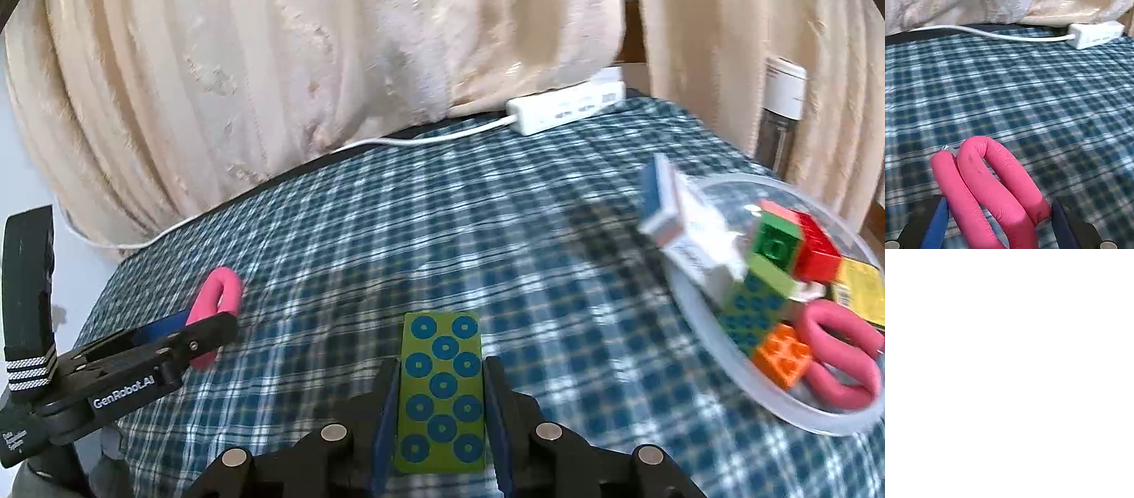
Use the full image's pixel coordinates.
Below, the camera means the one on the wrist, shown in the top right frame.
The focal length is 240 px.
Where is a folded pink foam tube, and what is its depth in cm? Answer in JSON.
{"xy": [994, 204], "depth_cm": 11.1}
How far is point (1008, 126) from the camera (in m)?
0.252
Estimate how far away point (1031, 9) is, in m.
0.419
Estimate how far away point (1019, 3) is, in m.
0.376
